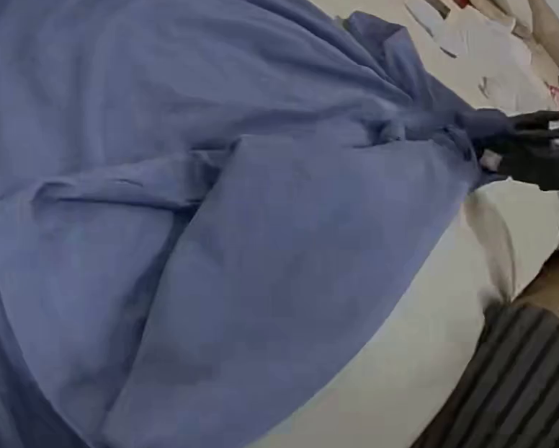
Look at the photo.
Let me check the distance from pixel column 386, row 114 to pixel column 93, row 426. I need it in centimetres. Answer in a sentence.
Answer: A straight line from pixel column 386, row 114 to pixel column 93, row 426 would be 31.9 centimetres long.
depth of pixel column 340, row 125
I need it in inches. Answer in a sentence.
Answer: The distance from the camera to pixel column 340, row 125 is 12.4 inches.
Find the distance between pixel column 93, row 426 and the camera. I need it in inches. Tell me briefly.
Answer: The depth of pixel column 93, row 426 is 4.9 inches.
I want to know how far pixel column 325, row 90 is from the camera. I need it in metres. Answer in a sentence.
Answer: The distance from the camera to pixel column 325, row 90 is 0.322 metres.
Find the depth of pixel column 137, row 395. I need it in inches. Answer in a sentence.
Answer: The distance from the camera to pixel column 137, row 395 is 5.3 inches.
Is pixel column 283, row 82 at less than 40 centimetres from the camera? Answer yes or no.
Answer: Yes.
